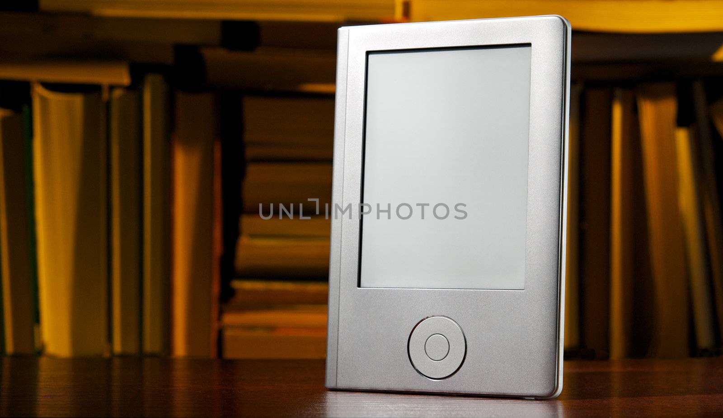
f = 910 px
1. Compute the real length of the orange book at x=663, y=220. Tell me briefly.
About 209 millimeters.
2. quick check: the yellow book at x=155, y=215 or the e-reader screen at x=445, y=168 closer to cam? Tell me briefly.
That's the e-reader screen.
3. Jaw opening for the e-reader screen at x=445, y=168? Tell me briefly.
Best guess: 82 millimeters.
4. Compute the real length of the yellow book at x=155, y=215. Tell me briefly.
210 millimeters.
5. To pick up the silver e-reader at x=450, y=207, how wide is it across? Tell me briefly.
Looks like 113 millimeters.
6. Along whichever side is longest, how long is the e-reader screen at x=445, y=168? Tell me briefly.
Around 120 millimeters long.
